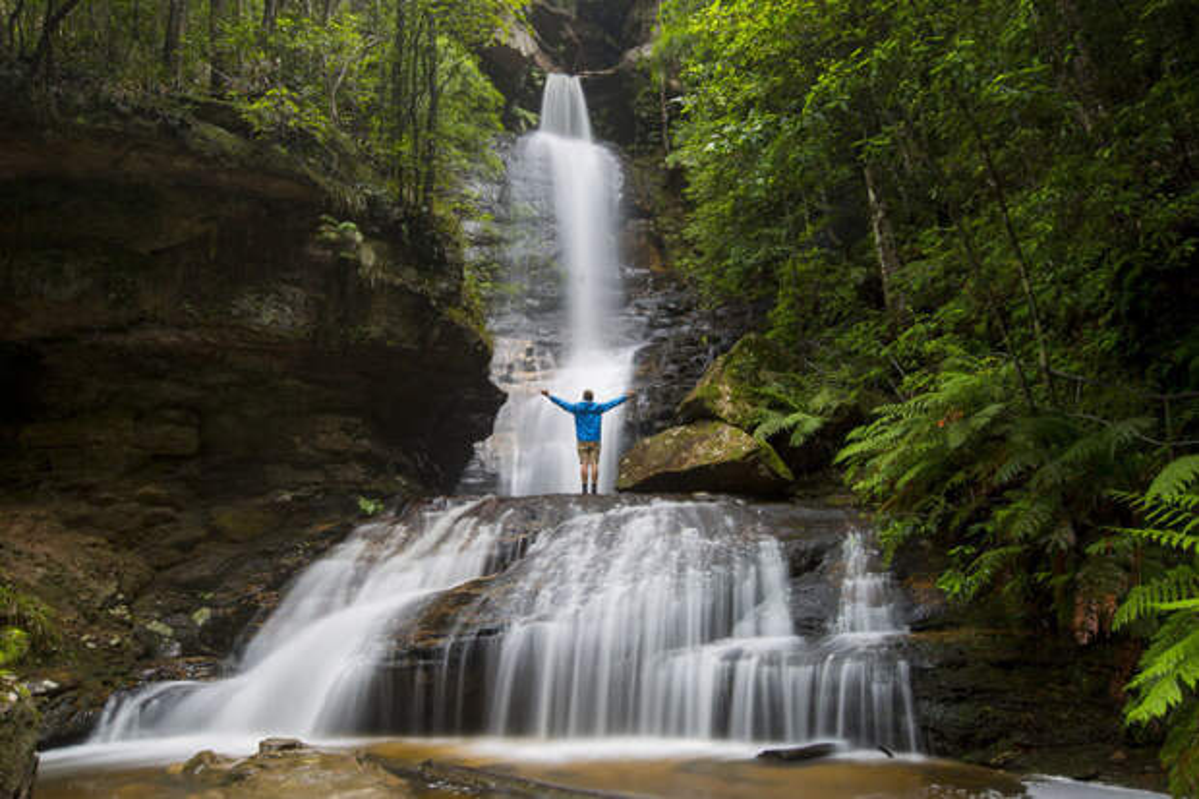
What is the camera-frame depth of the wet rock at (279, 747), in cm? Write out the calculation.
Edge pixels: (258, 746), (305, 746)
Actual size parallel to the image plane ≈ 31.5 cm
Size in pixels = 305 - 258 = 47 px
Focal length ≈ 670 px
Depth = focal length × actual size / size in pixels = 670 × 31.5 / 47 = 449.0 cm
